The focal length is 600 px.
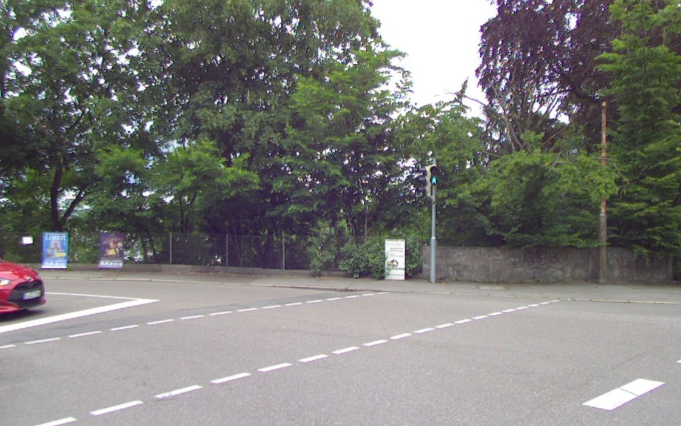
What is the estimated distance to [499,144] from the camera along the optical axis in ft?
78.9

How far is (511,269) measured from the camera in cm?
1815

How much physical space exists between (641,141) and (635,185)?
6.94 ft

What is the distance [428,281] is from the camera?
17483 millimetres

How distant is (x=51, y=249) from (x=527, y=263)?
50.6ft

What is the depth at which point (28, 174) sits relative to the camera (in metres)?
23.9

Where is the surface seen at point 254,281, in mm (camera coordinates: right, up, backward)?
(-2519, -1956, -17503)

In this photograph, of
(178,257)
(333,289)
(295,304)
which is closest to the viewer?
(295,304)

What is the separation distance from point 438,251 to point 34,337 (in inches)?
474

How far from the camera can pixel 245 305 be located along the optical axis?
1251cm

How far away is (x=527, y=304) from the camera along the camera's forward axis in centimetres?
1339

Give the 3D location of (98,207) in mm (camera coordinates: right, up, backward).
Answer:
(-8174, 183, -19821)

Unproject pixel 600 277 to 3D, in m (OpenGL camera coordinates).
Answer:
(7.61, -1.84, -18.29)

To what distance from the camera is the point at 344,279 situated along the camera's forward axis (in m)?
17.7

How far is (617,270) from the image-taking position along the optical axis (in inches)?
726

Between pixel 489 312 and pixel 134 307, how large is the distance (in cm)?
705

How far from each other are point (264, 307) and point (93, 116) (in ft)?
52.3

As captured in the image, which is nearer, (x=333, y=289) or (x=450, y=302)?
(x=450, y=302)

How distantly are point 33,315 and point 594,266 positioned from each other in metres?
15.2

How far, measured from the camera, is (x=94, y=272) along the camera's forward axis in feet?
62.6

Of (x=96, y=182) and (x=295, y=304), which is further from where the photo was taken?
(x=96, y=182)

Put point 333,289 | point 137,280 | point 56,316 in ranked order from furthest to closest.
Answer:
point 137,280 > point 333,289 > point 56,316
